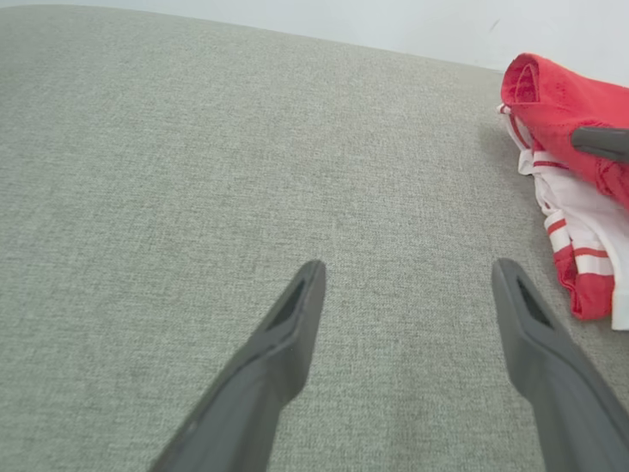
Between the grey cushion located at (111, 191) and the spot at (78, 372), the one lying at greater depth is the grey cushion located at (111, 191).
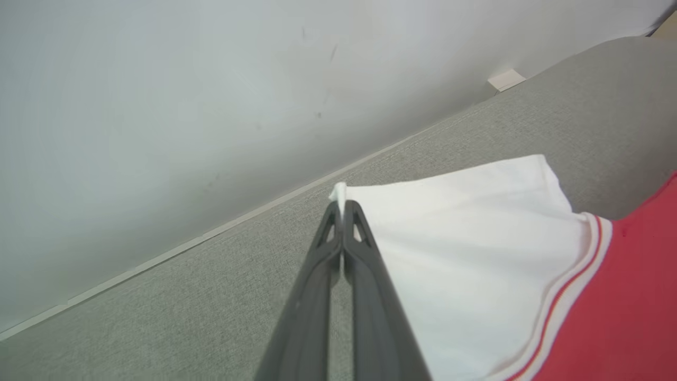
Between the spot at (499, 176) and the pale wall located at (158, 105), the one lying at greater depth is the pale wall located at (158, 105).
